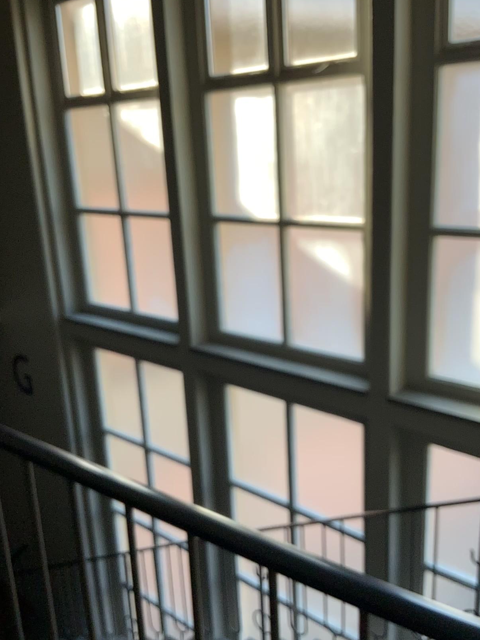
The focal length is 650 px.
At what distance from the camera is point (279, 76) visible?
3845mm

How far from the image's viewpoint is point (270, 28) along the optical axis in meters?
3.85

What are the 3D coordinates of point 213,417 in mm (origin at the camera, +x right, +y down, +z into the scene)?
(-202, 736, 4921)

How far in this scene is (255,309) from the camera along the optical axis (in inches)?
180

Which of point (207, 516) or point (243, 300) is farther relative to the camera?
point (243, 300)

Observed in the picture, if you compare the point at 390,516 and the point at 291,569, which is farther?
the point at 390,516

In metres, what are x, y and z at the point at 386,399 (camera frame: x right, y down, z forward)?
(0.83, 0.45, 3.67)

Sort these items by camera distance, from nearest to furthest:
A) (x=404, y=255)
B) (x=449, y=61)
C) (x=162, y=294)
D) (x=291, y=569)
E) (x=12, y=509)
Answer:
(x=291, y=569) → (x=12, y=509) → (x=449, y=61) → (x=404, y=255) → (x=162, y=294)

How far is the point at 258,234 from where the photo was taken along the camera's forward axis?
453cm

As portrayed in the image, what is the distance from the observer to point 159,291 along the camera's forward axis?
495cm

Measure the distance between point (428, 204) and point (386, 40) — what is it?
85 centimetres

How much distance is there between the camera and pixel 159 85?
14.4ft

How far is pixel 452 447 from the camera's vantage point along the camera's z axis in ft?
11.3

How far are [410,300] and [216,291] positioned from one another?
162 centimetres

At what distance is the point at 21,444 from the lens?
1.26 m

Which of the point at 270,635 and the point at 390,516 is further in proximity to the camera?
the point at 390,516

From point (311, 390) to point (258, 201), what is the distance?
1312mm

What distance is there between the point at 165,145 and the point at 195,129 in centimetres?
23

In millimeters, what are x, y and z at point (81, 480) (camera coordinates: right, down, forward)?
(-270, 273, 1114)

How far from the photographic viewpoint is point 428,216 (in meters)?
3.46

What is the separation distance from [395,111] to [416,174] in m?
0.34

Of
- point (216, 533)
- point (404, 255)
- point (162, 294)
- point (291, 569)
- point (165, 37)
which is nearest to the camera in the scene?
point (291, 569)

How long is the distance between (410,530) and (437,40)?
2693 millimetres
